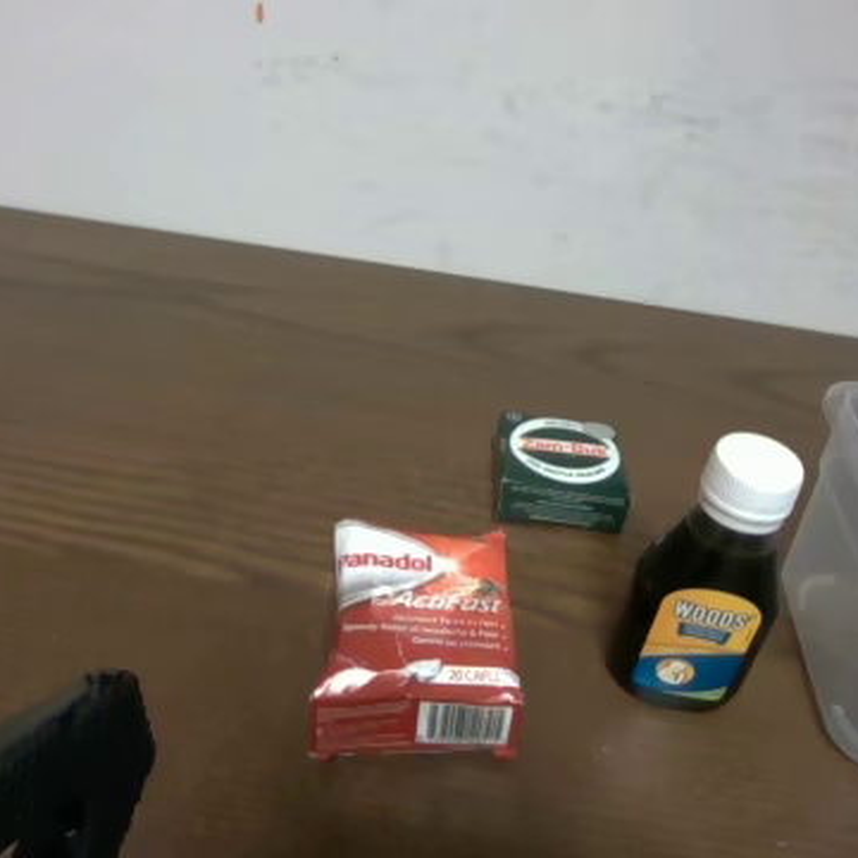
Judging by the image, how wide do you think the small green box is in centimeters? I'd estimate 6.2cm.
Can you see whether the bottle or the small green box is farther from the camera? The farther one is the small green box.
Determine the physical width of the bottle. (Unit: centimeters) 4.4cm
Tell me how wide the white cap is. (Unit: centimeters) Probably around 2.9cm.
